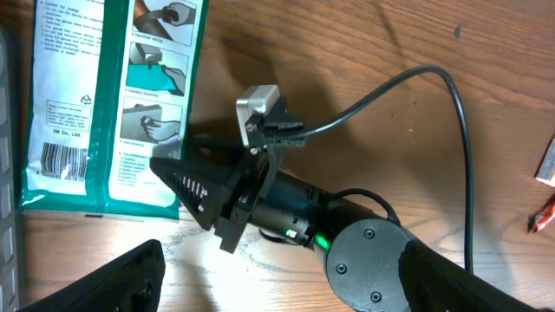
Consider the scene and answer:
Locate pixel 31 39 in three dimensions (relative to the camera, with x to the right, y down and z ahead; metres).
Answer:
(-0.215, -0.101, 0.241)

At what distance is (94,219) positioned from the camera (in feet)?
0.932

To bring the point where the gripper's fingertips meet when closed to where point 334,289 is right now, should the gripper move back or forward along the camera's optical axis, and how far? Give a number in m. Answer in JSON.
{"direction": "forward", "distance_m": 0.071}

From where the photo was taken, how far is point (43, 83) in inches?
9.62

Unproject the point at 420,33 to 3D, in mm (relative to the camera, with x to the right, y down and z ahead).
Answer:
(177, -156, 353)

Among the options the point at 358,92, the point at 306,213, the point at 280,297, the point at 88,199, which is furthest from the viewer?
the point at 280,297

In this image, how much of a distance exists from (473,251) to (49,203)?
58.6 centimetres

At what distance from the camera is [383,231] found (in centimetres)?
16.9

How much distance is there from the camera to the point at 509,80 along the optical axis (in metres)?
0.412

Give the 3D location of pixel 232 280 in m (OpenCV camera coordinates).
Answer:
(-0.058, 0.152, 0.344)

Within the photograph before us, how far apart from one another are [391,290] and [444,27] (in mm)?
348

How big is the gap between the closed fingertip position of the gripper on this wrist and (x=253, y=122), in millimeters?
122

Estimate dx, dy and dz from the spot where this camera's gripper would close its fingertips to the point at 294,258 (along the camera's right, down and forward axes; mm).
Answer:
(20, 98, 268)

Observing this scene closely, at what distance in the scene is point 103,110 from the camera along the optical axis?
0.256m

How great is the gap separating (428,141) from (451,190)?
0.305ft

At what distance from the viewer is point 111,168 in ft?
0.872

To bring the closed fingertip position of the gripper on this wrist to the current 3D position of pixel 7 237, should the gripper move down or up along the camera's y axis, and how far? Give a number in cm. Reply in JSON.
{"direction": "down", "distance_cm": 3.0}

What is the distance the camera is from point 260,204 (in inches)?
9.24

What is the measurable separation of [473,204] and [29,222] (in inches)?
22.53

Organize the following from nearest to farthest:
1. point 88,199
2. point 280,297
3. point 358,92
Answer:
point 88,199 < point 358,92 < point 280,297

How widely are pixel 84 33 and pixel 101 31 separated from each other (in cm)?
1.5

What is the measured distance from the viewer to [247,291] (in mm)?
353

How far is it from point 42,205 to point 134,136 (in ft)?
0.346

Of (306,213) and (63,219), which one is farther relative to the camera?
(63,219)

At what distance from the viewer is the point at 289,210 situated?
0.772ft

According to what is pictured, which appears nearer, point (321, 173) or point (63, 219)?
point (63, 219)

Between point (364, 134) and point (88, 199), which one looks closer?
point (88, 199)
